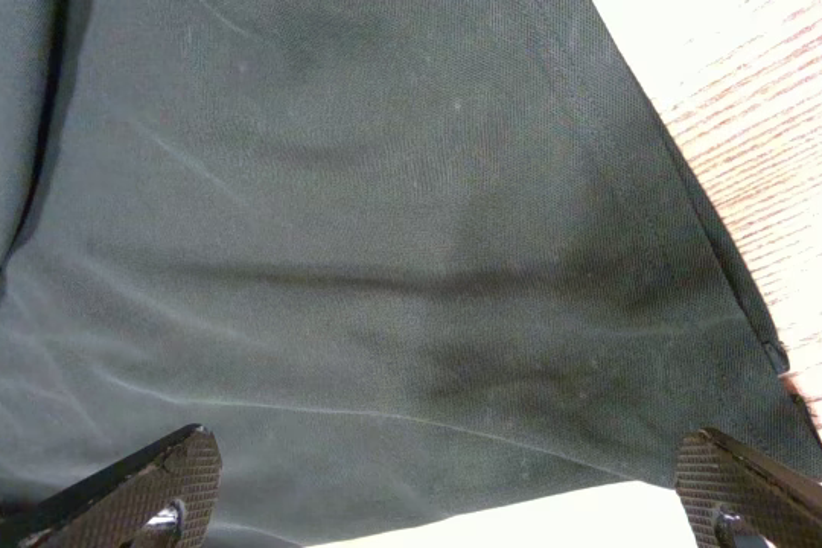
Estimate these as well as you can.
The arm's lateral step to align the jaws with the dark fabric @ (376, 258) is 1.2 inches left.
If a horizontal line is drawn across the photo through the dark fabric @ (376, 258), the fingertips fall below it.
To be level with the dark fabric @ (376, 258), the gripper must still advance 4.7 inches.
